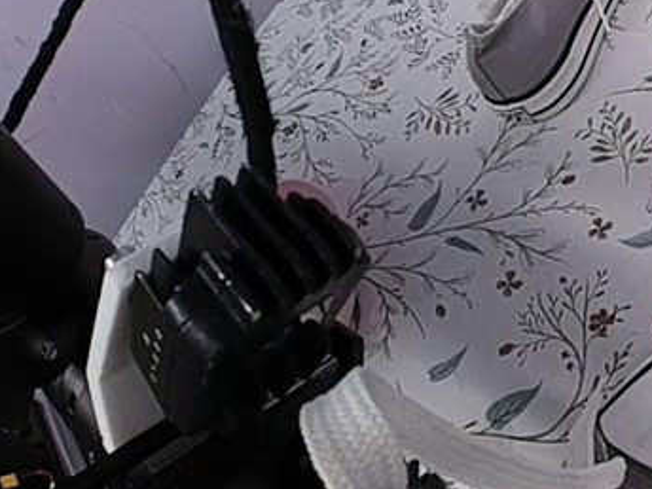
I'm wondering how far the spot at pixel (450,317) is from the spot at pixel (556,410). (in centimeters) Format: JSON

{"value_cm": 8.4}

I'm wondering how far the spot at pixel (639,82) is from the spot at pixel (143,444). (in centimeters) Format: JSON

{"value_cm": 30.9}

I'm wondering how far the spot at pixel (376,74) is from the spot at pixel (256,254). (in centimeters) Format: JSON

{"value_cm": 42.7}

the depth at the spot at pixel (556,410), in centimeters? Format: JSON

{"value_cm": 27.3}

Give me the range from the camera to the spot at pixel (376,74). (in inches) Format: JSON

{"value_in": 19.6}

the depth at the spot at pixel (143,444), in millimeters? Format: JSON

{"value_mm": 149}

